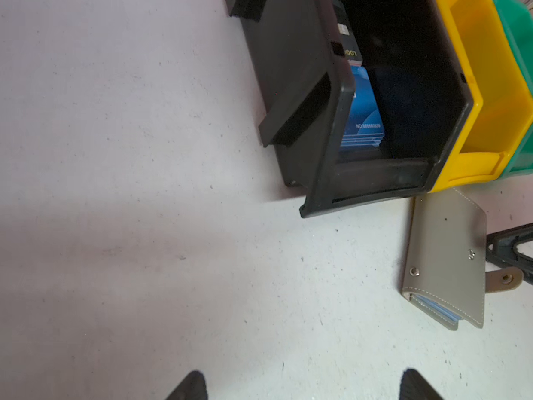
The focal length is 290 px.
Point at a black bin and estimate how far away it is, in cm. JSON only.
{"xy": [281, 4], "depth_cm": 15.9}
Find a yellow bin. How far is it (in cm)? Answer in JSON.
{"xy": [505, 111], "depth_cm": 27.5}
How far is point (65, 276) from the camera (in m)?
0.120
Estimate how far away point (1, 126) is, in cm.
12.1
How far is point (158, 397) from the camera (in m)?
0.127
